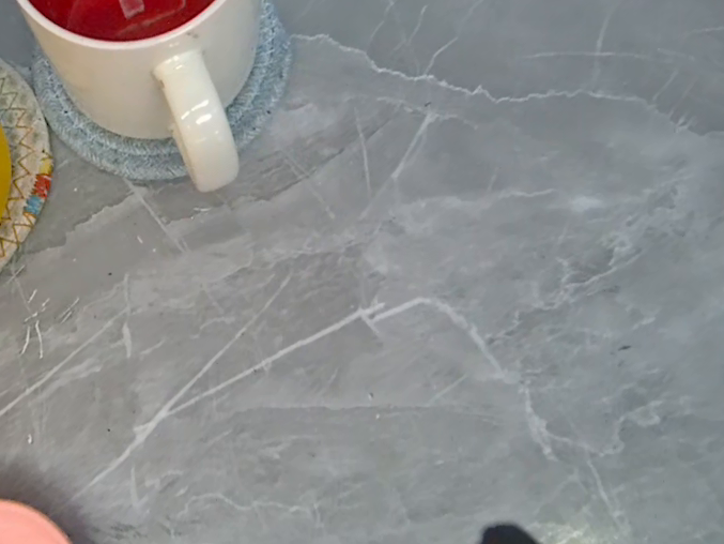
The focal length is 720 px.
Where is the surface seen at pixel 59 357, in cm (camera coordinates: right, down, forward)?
(-11.3, 3.2, 26.1)

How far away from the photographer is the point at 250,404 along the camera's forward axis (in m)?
0.269

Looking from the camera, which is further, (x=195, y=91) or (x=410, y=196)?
(x=410, y=196)

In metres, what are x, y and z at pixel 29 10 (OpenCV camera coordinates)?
(-0.097, -0.072, 0.192)

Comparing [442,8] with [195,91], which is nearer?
[195,91]

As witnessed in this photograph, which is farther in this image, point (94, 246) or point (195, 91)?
point (94, 246)

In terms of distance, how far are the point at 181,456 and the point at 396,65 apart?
0.163m

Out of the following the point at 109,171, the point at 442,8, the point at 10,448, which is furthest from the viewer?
the point at 442,8

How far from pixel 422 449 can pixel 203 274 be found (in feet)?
0.302

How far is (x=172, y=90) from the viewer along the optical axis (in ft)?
0.684

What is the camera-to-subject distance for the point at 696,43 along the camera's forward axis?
1.042 ft

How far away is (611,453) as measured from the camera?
28.5 cm

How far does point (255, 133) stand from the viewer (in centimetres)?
28.4

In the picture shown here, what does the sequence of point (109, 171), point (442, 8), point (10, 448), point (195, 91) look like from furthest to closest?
point (442, 8) > point (109, 171) > point (10, 448) > point (195, 91)

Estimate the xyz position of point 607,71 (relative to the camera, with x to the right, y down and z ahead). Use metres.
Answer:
(0.087, -0.074, 0.311)

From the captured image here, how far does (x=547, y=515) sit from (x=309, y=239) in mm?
110

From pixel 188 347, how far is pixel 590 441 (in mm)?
134

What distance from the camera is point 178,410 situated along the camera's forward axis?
0.265m

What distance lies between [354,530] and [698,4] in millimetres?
225

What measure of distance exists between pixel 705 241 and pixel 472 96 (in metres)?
0.087

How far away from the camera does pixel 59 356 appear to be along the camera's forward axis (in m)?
0.261

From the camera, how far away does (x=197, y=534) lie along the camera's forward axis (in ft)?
0.850

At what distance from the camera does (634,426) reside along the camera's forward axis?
0.288 metres
